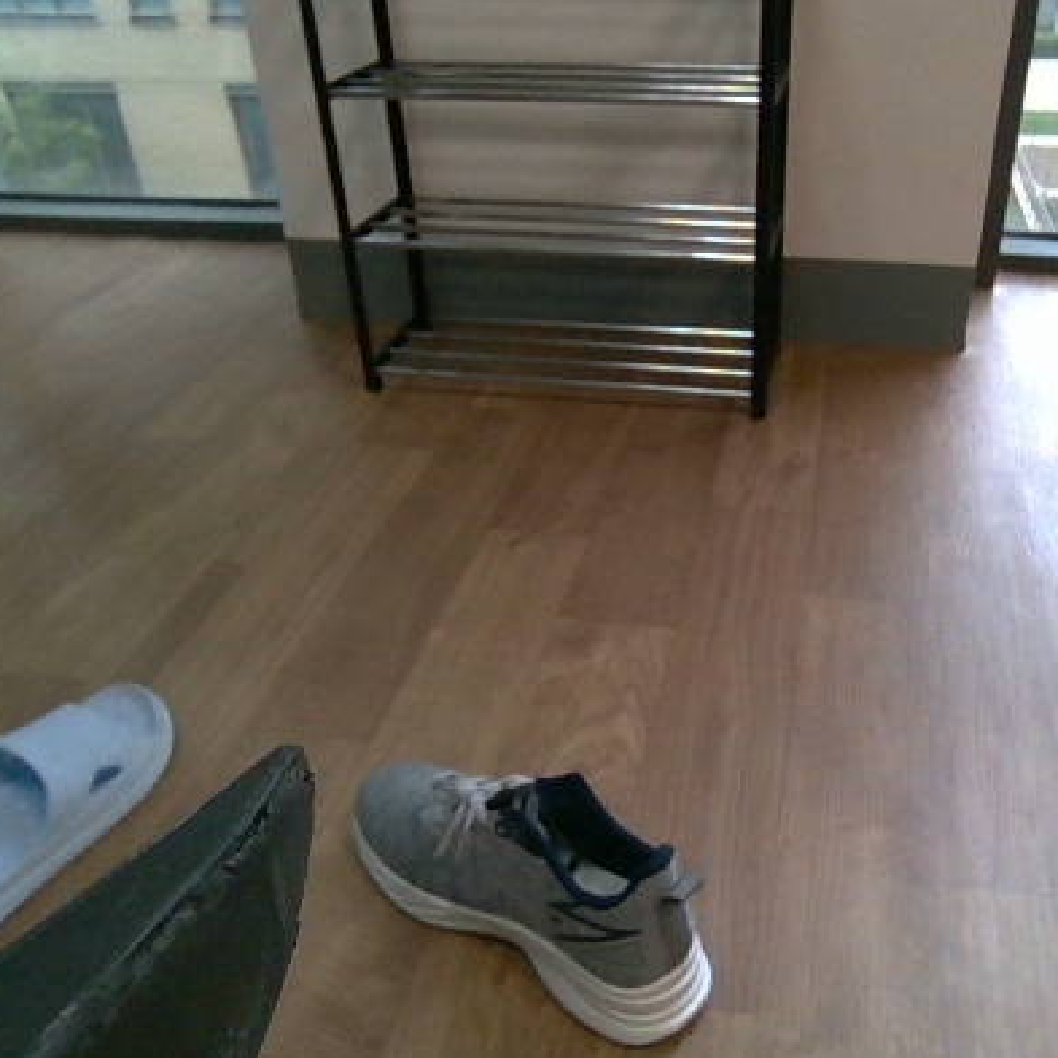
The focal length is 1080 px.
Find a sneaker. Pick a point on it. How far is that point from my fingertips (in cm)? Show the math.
Where the fingertips would meet: pixel (754, 786), depth ≈ 10.0 cm
Sneaker: pixel (531, 892), depth ≈ 60.5 cm
Ahead = object depth − fingertip depth = 60.5 − 10.0 = 50.5 cm
Right of the fingertips ≈ -8.6 cm
Down from the fingertips ≈ 17.3 cm
Distance = √(ahead² + right² + down²) = √(50.5² + (-8.6)² + 17.3²) = 54.1 cm
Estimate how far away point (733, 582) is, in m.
1.021
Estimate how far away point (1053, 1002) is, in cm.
64.2
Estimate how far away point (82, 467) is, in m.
1.201
